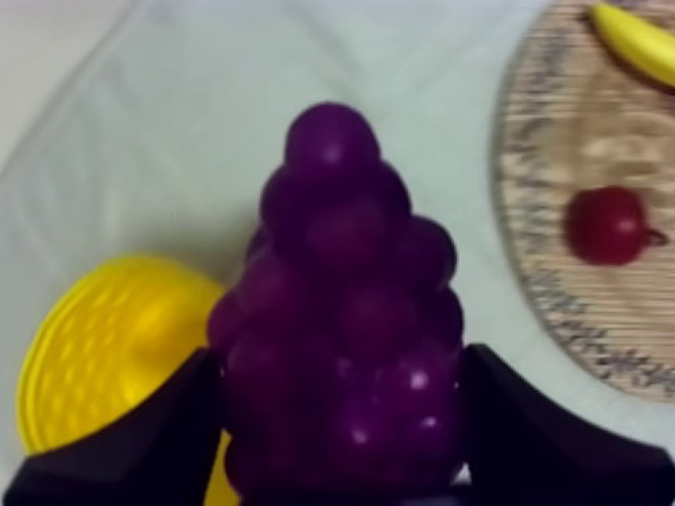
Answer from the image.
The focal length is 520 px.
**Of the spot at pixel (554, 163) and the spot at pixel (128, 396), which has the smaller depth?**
the spot at pixel (554, 163)

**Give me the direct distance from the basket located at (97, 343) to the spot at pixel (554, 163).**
about 34.9 centimeters

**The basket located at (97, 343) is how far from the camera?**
about 35.7 centimeters

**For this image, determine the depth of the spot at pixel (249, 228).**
about 37.2 centimeters

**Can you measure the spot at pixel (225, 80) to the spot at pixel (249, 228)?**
about 11.3 centimeters

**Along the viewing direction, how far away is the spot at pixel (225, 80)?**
about 36.7 centimeters

